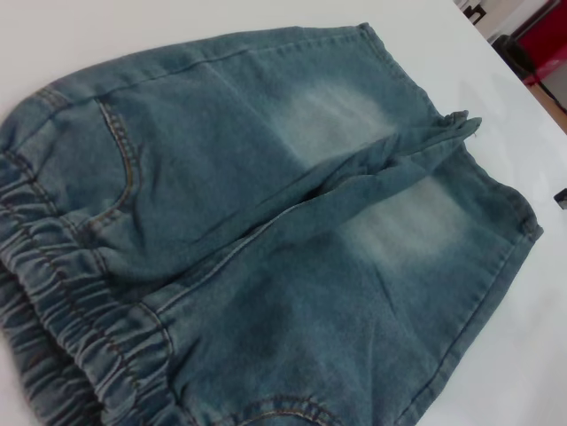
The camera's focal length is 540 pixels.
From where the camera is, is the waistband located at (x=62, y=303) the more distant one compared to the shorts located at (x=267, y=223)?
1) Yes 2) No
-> 2) No
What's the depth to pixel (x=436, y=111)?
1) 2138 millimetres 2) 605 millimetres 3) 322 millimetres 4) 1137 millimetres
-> 2) 605 millimetres
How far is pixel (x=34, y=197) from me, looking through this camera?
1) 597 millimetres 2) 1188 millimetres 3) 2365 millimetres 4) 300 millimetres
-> 4) 300 millimetres
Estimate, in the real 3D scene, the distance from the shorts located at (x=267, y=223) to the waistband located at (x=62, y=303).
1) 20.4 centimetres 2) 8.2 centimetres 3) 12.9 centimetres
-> 3) 12.9 centimetres
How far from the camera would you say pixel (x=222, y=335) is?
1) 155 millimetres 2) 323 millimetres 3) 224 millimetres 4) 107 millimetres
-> 2) 323 millimetres
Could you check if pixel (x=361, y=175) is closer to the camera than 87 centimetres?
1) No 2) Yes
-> 2) Yes
